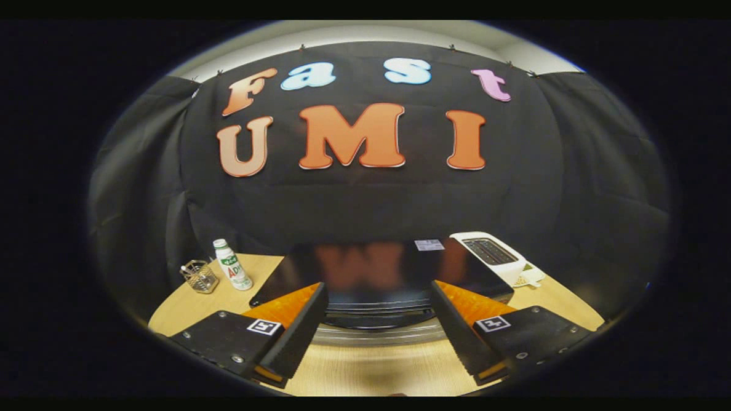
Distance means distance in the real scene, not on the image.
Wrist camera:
### Tell me how far it is between the spot at pixel (434, 114) and the spot at pixel (240, 221). A rough figure will do. Reply in plain English.
That's roughly 104cm.

### How far does the spot at pixel (251, 327) sit from the spot at pixel (429, 72)? A rough figure will do. Reply in plain English.
97cm or so.

### Could you estimate how much farther the spot at pixel (386, 181) is from the camera than the spot at pixel (251, 327)? A rough figure will do. Reply in plain English.
It's 71cm farther away.

### Range to the spot at pixel (237, 247)? A rough figure will do. Reply in plain English.
The camera is 91cm from the spot at pixel (237, 247).

